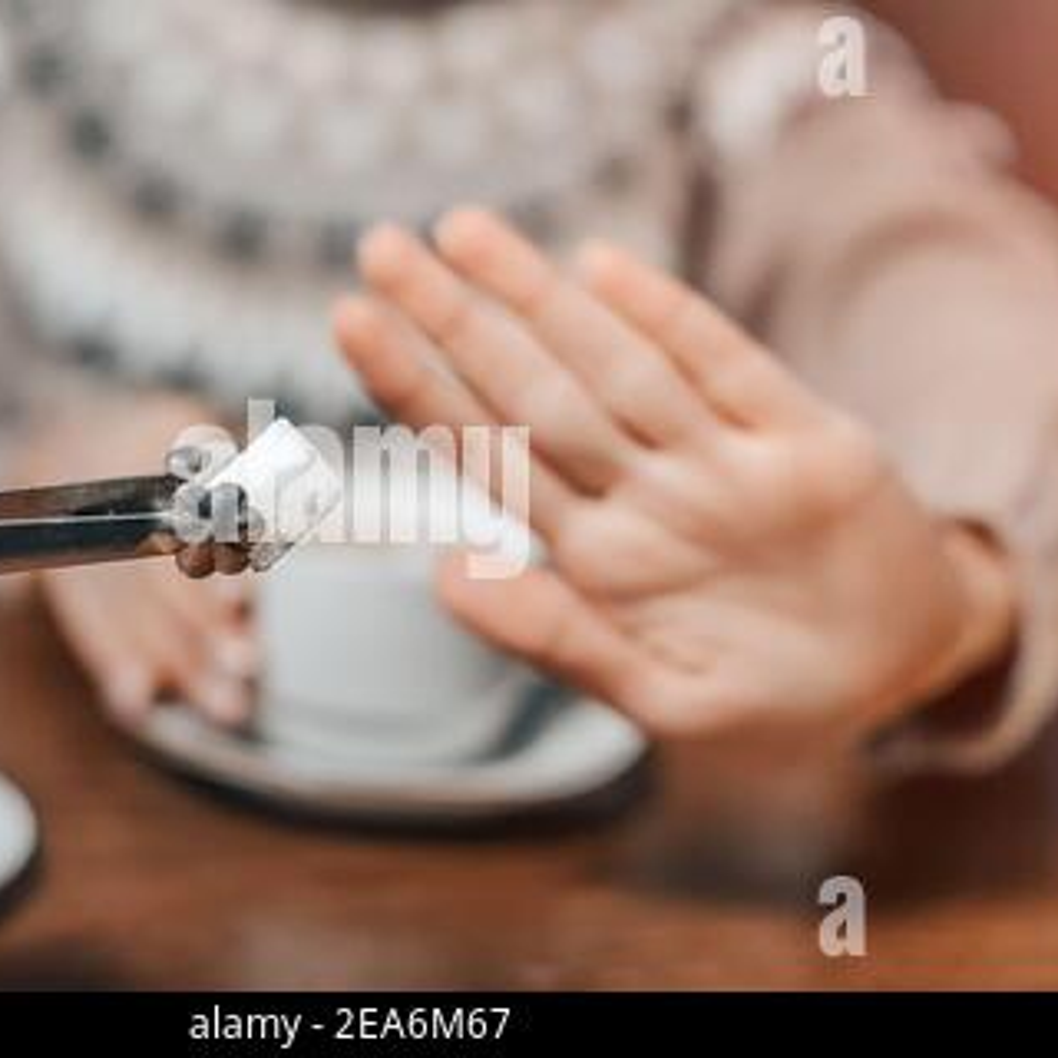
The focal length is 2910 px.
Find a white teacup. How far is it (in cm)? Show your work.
Pixel: (385, 636)
Opposite edges: (362, 762), (411, 490)
Apparent size = √((411 − 362)² + (762 − 490)²) = 276 px
True size ≈ 7.1 cm
Depth = focal length × true size / apparent size = 2910 × 7.1 / 276 = 74.9 cm
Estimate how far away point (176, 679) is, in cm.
79.0
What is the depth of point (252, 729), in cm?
76.9
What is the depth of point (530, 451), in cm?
72.3
